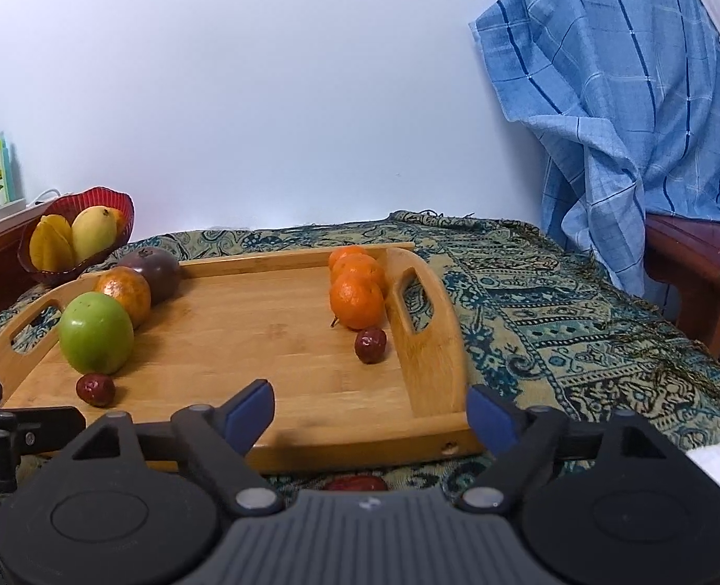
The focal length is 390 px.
Q: Give me the range from the camera to the spot at pixel (294, 102). [centimeters] No need to be exact.
A: 65 cm.
Q: Give me the range from the camera to the spot at pixel (398, 6). [centimeters] No need to be exact.
A: 58 cm.
Q: Give me the range from the camera to the spot at pixel (174, 429). [centimeters] No need to be exact.
A: 8 cm.
Q: Give me the range from the camera to the spot at pixel (448, 467). [centimeters] No need to be exact.
A: 17 cm.
Q: Give me the range from the camera to the spot at pixel (131, 340). [centimeters] No need to be exact.
A: 24 cm.
